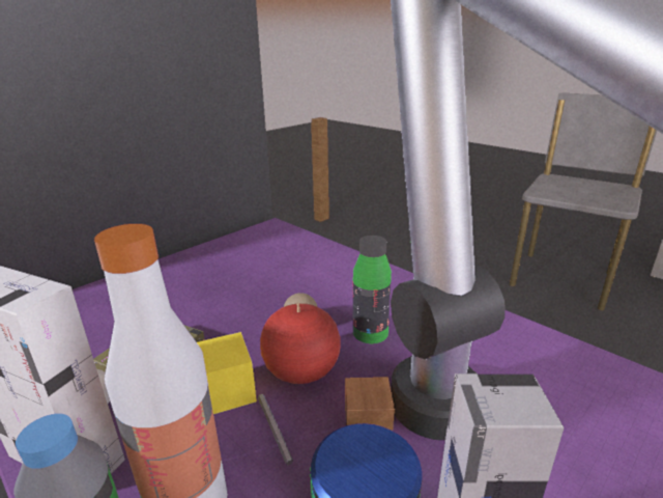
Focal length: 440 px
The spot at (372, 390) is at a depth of 40.1 cm.
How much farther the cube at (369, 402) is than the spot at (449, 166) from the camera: 5.5 cm.
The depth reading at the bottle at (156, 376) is 26.3 cm.
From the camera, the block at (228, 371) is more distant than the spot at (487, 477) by 18.4 cm.
